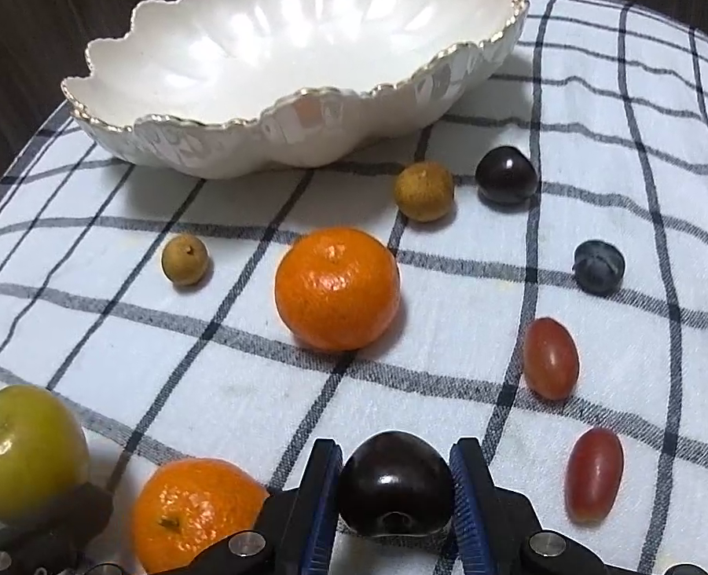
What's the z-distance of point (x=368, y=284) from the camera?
From the viewpoint of this photo, point (x=368, y=284) is 159 millimetres away.
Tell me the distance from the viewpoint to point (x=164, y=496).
Measured from the camera, point (x=164, y=496) is 120 millimetres away.
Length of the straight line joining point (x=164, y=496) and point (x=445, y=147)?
Point (x=164, y=496) and point (x=445, y=147) sit about 204 millimetres from each other.
